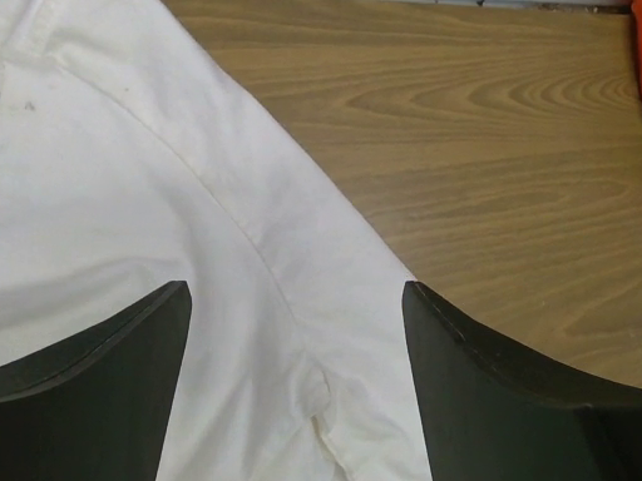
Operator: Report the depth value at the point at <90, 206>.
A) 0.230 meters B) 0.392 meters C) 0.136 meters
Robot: A
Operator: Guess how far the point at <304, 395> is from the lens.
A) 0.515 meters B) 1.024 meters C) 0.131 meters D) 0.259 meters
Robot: D
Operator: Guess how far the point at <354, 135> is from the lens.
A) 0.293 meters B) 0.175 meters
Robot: A
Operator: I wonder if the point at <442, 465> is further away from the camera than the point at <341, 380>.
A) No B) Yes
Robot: A
